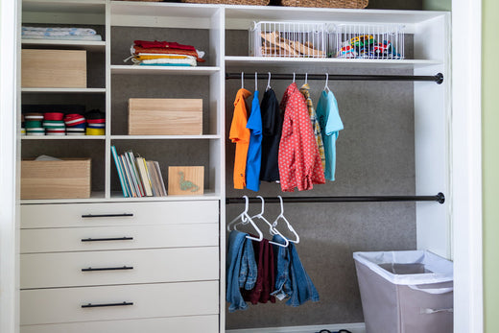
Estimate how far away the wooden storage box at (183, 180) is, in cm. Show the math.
Opposite edges: (167, 180), (204, 180)
Physical size ≈ 20.5 cm
Size in the image = 204 - 167 = 37 px
Focal length ≈ 500 px
Distance = focal length · physical size / size in the image = 500 · 20.5 / 37 = 277.0 cm
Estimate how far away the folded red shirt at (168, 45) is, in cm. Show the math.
Opposite edges: (133, 43), (194, 46)
Physical size ≈ 33.5 cm
Size in the image = √((194 - 133)² + (46 - 43)²) = 61 px
Distance = focal length · physical size / size in the image = 500 · 33.5 / 61 = 274.6 cm
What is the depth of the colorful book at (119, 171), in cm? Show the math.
Opposite edges: (112, 145), (127, 197)
Physical size ≈ 29.1 cm
Size in the image = √((127 - 112)² + (197 - 145)²) = 54 px
Distance = focal length · physical size / size in the image = 500 · 29.1 / 54 = 269.4 cm
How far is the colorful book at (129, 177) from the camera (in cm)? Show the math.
Opposite edges: (123, 154), (134, 197)
Physical size ≈ 24.1 cm
Size in the image = √((134 - 123)² + (197 - 154)²) = 44 px
Distance = focal length · physical size / size in the image = 500 · 24.1 / 44 = 273.9 cm
